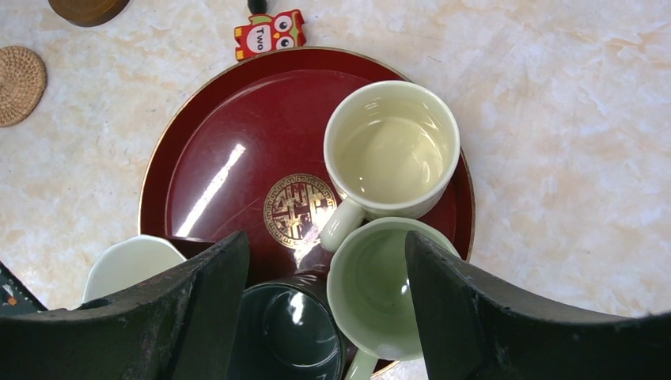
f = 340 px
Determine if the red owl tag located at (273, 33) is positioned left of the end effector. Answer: Yes.
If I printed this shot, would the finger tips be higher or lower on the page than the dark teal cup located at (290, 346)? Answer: Higher.
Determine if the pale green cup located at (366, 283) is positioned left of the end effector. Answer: No.
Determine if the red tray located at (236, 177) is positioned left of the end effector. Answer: Yes.
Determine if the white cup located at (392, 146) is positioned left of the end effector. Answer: No.
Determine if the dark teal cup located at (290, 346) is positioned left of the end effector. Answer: Yes.
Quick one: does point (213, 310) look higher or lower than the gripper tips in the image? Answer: Lower.
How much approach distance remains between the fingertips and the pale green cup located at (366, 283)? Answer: About 3.0 cm.
